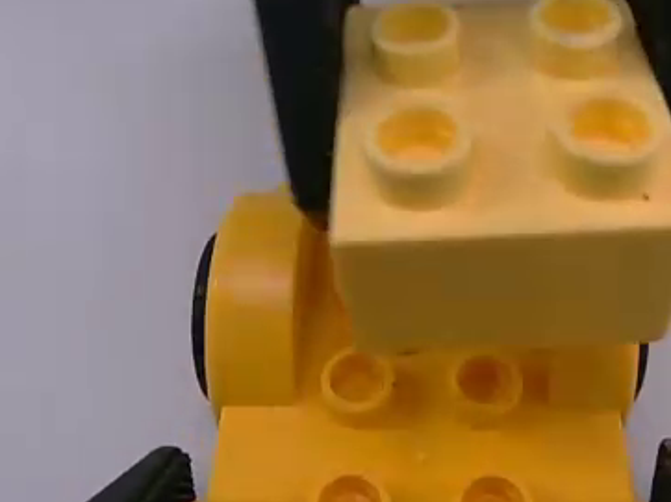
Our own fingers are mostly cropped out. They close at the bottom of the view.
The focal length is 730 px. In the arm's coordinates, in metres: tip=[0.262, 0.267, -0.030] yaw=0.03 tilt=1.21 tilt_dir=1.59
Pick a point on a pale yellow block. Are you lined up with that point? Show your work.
Pale yellow block: at (512, 163)
Going straight down, the gripper lands at: (419, 486)
Offset right in the picture ≈ 0.007 m
Offset up in the picture ≈ 0.010 m
Picture right, in the arm's axes = (cos(yaw), sin(yaw)) = (cos(0.03), sin(0.03)) = (1.000, 0.030)
Picture up, in the arm's axes = (-sin(yaw), cos(yaw)) = (-0.030, 1.000)
Move = offset right * picture right + offset up * picture up = 0.007 * (1.000, 0.030) + 0.010 * (-0.030, 1.000) = (0.007, 0.010) m
New position = tip + move = (0.262, 0.267) + (0.007, 0.010) = (0.269, 0.277) m
Distance to move = sqrt(0.007^2 + 0.010^2) = 0.012 m
Lined up (within 0.02 m)? 0.012 < 0.02, so yes
